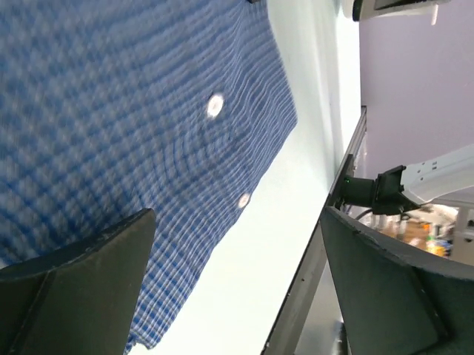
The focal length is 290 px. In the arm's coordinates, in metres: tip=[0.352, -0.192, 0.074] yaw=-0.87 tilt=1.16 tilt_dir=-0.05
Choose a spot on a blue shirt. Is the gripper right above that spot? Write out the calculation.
Blue shirt: pixel (111, 134)
Going straight down, the gripper lands at: (181, 201)
Gap right in the image ≈ -0.042 m
Gap up in the image ≈ 0.038 m
Image right, in the arm's axes = (cos(yaw), sin(yaw)) = (cos(-0.87), sin(-0.87)) = (0.645, -0.764)
Image up, in the arm's axes = (-sin(yaw), cos(yaw)) = (0.764, 0.645)
Move = gap right × image right + gap up × image up = -0.042 × (0.645, -0.764) + 0.038 × (0.764, 0.645) = (0.002, 0.057) m
New position = tip + move = (0.352, -0.192) + (0.002, 0.057) = (0.354, -0.135) m
Length of the move = √(0.002² + 0.057²) = 0.057 m
Lined up (within 0.02 m)? 0.057 ≥ 0.02, so no
